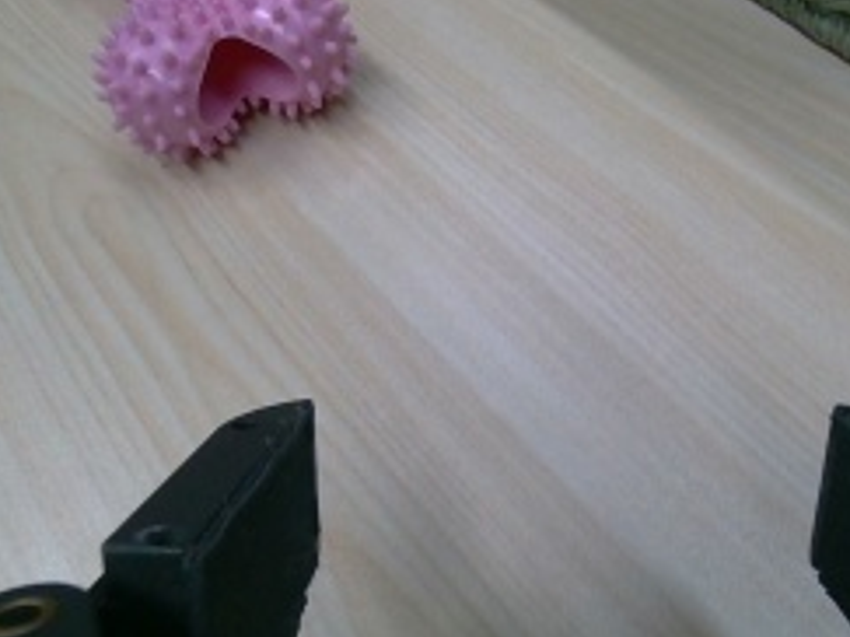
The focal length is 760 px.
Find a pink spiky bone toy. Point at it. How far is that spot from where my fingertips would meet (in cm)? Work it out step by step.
Where the fingertips would meet: at (552, 436), depth: about 11.2 cm
Pink spiky bone toy: at (229, 43), depth: about 17.3 cm
Ahead = object depth - fingertip depth = 17.3 - 11.2 = 6.1 cm
Right of the fingertips: about -6.9 cm
Down from the fingertips: about -8.6 cm
Distance = sqrt(ahead^2 + right^2 + down^2) = sqrt(6.1^2 + (-6.9)^2 + (-8.6)^2) = 12.6 cm
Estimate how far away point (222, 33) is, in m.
0.167
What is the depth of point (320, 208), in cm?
17.6
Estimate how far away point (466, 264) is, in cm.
16.6
